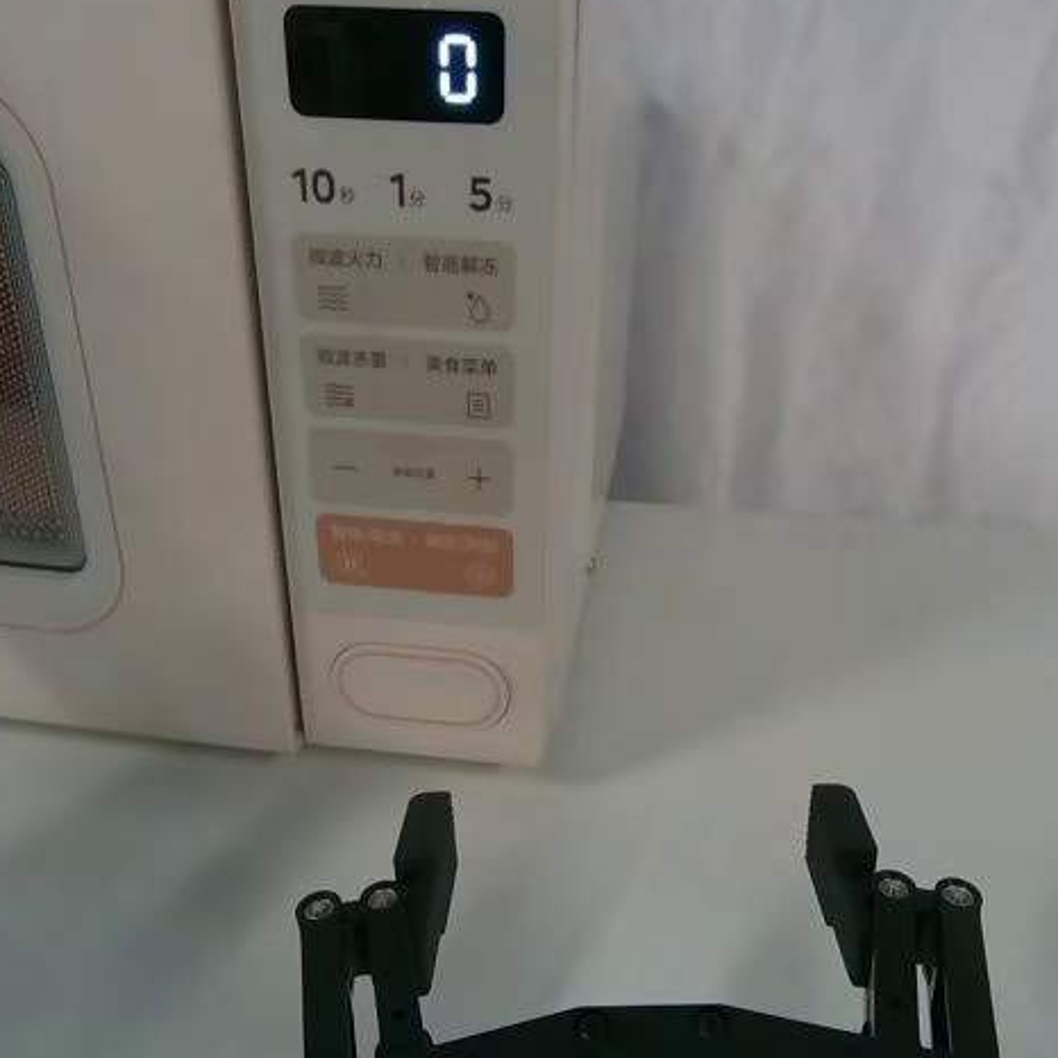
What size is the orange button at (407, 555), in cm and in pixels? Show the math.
Actual span ≈ 5.7 cm
Edge pixels: (318, 549), (511, 563)
Apparent span = √((511 − 318)² + (563 − 549)²) = 194 px
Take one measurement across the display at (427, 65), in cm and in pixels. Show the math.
Actual span ≈ 5.2 cm
Edge pixels: (287, 59), (505, 69)
Apparent span = √((505 − 287)² + (69 − 59)²) = 218 px
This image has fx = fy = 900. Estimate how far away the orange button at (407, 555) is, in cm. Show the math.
Depth = focal length × actual span ÷ apparent span = 900 × 5.7 ÷ 194 = 26.4 cm
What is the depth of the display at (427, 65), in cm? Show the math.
Depth = focal length × actual span ÷ apparent span = 900 × 5.2 ÷ 218 = 21.5 cm
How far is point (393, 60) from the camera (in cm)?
20.8
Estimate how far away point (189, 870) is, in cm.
26.3
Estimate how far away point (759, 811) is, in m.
0.299
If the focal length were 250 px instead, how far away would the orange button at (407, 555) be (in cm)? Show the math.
Depth = focal length × actual span ÷ apparent span = 250 × 5.7 ÷ 194 = 7.3 cm
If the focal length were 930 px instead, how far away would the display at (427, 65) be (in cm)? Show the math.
Depth = focal length × actual span ÷ apparent span = 930 × 5.2 ÷ 218 = 22.2 cm
